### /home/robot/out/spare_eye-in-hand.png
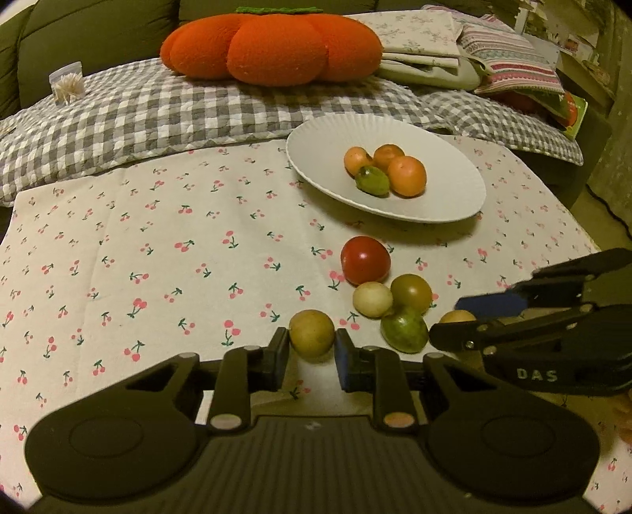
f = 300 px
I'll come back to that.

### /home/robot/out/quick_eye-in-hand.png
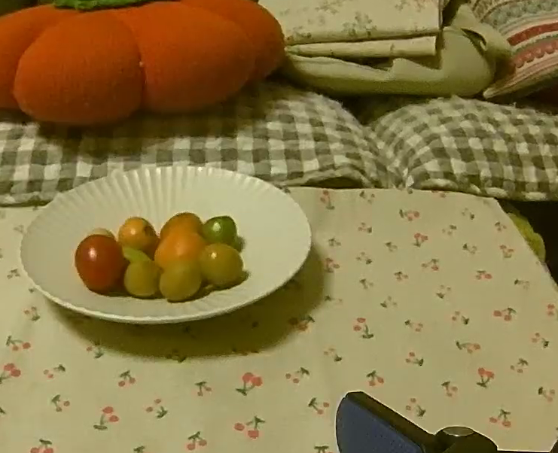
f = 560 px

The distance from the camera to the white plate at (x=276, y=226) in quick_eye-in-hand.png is 43.3 centimetres.
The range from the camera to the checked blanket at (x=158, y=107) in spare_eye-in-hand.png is 30.2 centimetres.
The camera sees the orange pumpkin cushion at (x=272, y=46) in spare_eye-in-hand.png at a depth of 28.0 centimetres.
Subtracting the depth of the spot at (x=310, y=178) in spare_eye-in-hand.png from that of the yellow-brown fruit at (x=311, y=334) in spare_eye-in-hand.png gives -10.2 centimetres.
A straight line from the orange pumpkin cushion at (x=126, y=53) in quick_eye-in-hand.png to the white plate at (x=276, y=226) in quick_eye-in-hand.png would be 22.1 centimetres long.
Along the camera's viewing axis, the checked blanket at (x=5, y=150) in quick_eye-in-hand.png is 50.8 centimetres out.
